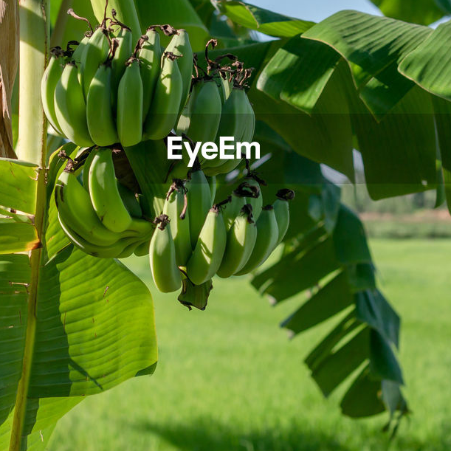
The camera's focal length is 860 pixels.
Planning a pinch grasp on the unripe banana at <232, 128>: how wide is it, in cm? 4.4
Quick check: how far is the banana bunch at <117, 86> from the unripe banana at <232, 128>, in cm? 15.4
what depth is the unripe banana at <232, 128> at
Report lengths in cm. 108.7
